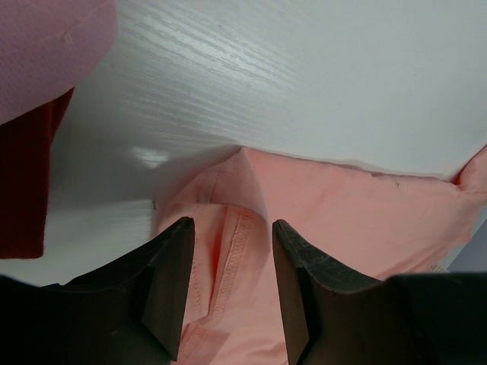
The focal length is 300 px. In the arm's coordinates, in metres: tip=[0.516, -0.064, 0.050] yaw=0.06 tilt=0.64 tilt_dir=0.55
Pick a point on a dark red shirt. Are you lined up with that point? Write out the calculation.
Dark red shirt: at (27, 182)
Spot straight below the gripper: (208, 192)
Gap right in the image ≈ -0.072 m
Gap up in the image ≈ 0.048 m
Image right, in the arm's axes = (cos(yaw), sin(yaw)) = (cos(0.06), sin(0.06)) = (0.998, 0.060)
Image up, in the arm's axes = (-sin(yaw), cos(yaw)) = (-0.060, 0.998)
Move = gap right * image right + gap up * image up = -0.072 * (0.998, 0.060) + 0.048 * (-0.060, 0.998) = (-0.075, 0.044) m
Target = tip + move = (0.516, -0.064) + (-0.075, 0.044) = (0.441, -0.020) m
Distance to move = sqrt((-0.075)^2 + 0.044^2) = 0.087 m
Lined up (within 0.02 m)? 0.087 >= 0.02, so no
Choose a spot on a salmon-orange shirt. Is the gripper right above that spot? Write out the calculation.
Salmon-orange shirt: at (342, 220)
Spot straight below the gripper: (208, 192)
Gap right in the image ≈ 0.134 m
Gap up in the image ≈ -0.087 m
Image right, in the arm's axes = (cos(yaw), sin(yaw)) = (cos(0.06), sin(0.06)) = (0.998, 0.060)
Image up, in the arm's axes = (-sin(yaw), cos(yaw)) = (-0.060, 0.998)
Move = gap right * image right + gap up * image up = 0.134 * (0.998, 0.060) + (-0.087) * (-0.060, 0.998) = (0.139, -0.079) m
Target = tip + move = (0.516, -0.064) + (0.139, -0.079) = (0.655, -0.143) m
Distance to move = sqrt(0.139^2 + (-0.079)^2) = 0.160 m
Lined up (within 0.02 m)? 0.160 >= 0.02, so no
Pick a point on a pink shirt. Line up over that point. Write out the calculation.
Pink shirt: at (46, 53)
Spot straight below the gripper: (208, 192)
Gap right in the image ≈ -0.056 m
Gap up in the image ≈ 0.086 m
Image right, in the arm's axes = (cos(yaw), sin(yaw)) = (cos(0.06), sin(0.06)) = (0.998, 0.060)
Image up, in the arm's axes = (-sin(yaw), cos(yaw)) = (-0.060, 0.998)
Move = gap right * image right + gap up * image up = -0.056 * (0.998, 0.060) + 0.086 * (-0.060, 0.998) = (-0.061, 0.082) m
Target = tip + move = (0.516, -0.064) + (-0.061, 0.082) = (0.455, 0.018) m
Distance to move = sqrt((-0.061)^2 + 0.082^2) = 0.102 m
Lined up before moving (within 0.02 m)? 0.102 >= 0.02, so no
